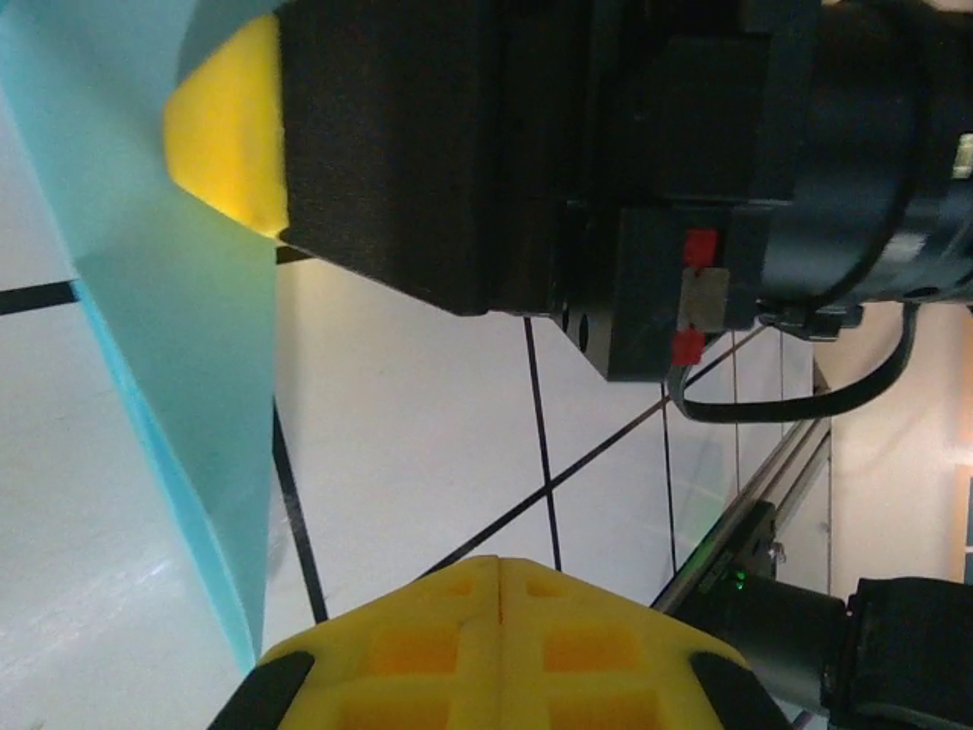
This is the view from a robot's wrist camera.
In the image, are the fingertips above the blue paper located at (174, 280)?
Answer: no
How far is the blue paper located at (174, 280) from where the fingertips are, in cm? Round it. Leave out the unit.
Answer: 9
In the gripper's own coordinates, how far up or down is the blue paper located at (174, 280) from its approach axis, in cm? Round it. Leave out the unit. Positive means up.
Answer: 3
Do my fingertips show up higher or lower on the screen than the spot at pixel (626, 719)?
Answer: higher
